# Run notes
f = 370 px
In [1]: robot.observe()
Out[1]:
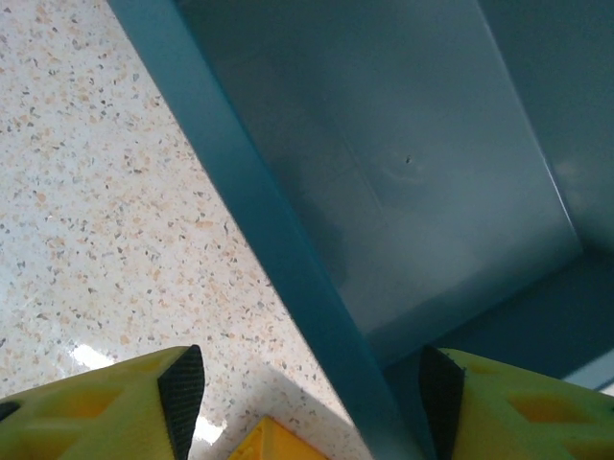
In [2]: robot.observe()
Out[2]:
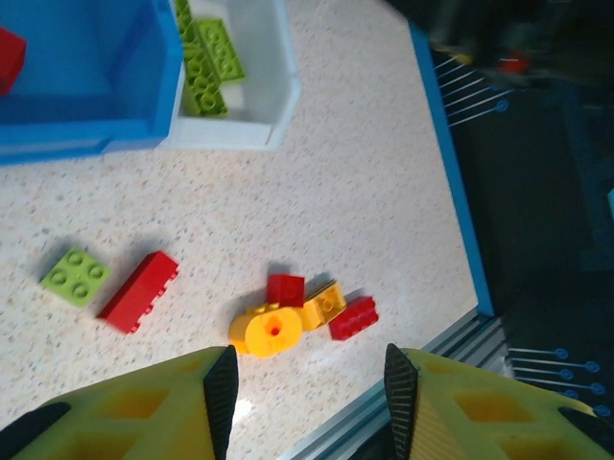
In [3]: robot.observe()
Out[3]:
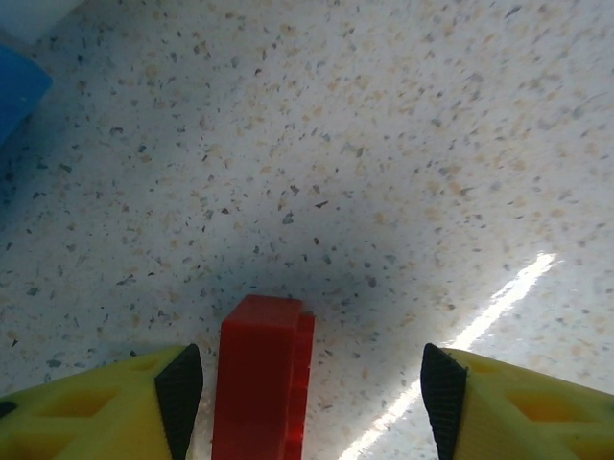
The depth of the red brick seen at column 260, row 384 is 9.4cm.
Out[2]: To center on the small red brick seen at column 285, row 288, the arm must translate left.
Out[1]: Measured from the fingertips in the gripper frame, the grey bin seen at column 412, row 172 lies 4.9cm to the right, 1.4cm up and 11.1cm forward.
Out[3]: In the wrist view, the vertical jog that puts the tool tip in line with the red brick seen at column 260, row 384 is 0.5cm down.
